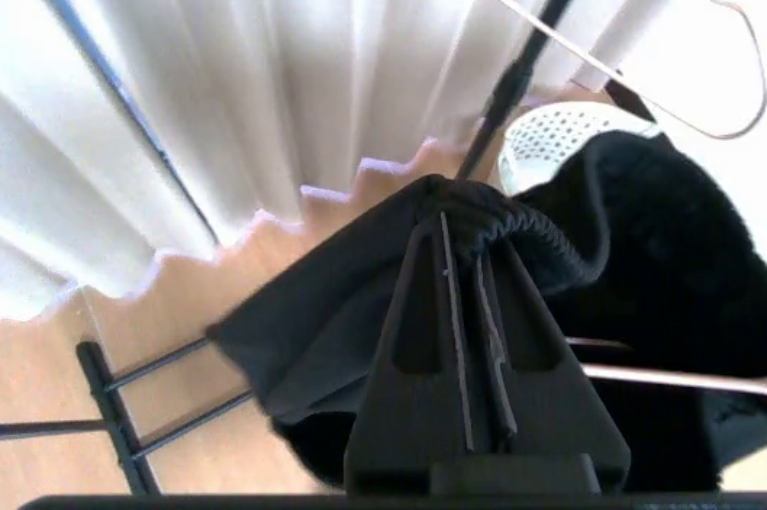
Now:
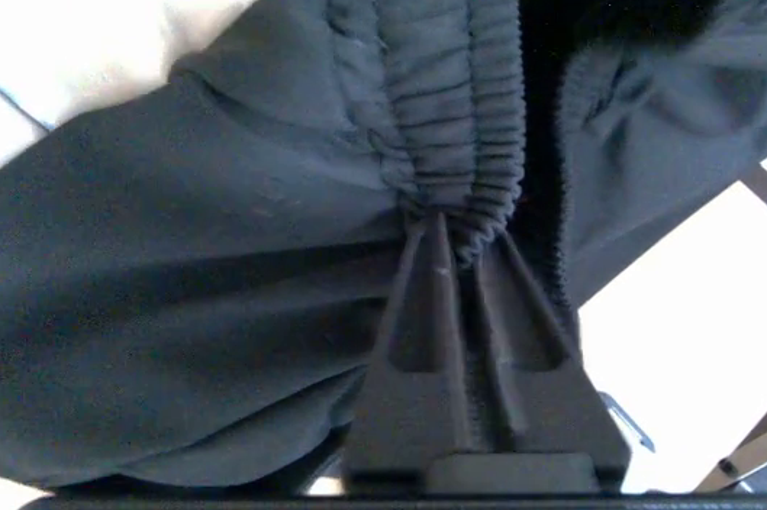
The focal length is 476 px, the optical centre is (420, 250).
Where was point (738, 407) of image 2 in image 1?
out of view
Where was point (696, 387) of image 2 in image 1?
out of view
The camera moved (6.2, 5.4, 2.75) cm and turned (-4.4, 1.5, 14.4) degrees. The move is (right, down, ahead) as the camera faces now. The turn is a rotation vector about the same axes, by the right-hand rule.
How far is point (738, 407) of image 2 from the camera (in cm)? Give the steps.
In image 1: out of view, so can't triangulate
Estimated depth: about 115.4 cm
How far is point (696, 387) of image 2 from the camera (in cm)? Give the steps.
In image 1: out of view, so can't triangulate
Estimated depth: about 116.6 cm
